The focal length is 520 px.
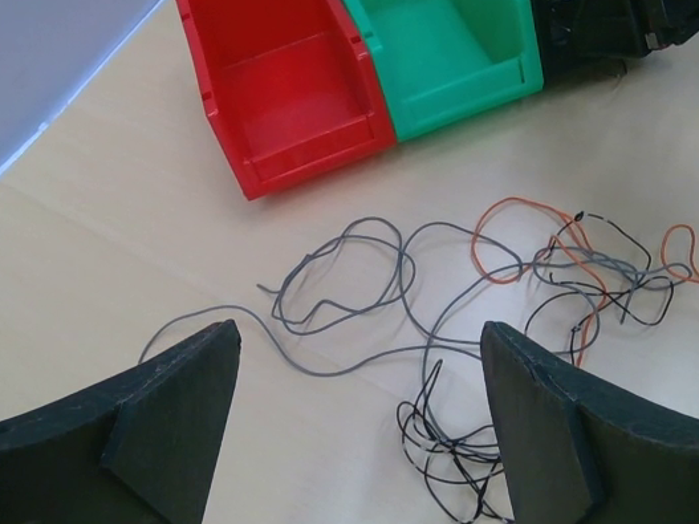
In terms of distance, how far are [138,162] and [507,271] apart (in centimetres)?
32.1

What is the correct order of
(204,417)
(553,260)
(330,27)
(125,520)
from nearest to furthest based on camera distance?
(125,520)
(204,417)
(553,260)
(330,27)

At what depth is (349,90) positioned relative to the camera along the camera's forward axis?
44.6 cm

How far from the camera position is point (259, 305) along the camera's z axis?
0.38m

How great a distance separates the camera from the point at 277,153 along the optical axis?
1.241 ft

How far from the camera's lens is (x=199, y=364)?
0.397 ft

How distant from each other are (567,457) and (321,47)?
1.501 ft

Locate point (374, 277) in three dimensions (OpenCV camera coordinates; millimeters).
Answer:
(18, 11, 371)

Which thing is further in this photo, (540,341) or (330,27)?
(330,27)

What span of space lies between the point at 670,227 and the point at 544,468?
0.32 m

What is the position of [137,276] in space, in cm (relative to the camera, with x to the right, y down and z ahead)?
(-16.2, 1.1, 40.6)

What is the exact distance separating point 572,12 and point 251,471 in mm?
449

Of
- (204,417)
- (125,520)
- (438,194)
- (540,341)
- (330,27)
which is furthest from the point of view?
(330,27)

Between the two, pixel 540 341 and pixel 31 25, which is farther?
pixel 31 25

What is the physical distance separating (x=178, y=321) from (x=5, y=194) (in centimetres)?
21.9

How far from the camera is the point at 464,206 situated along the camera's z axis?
1.261 ft

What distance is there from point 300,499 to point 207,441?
0.703ft

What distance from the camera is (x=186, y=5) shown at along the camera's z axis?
0.41 metres

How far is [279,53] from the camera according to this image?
481 millimetres

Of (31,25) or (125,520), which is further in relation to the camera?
(31,25)

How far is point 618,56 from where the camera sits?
33.0 centimetres

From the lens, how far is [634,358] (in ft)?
1.03

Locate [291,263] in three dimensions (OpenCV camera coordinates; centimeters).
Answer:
(-4.3, 0.1, 38.8)
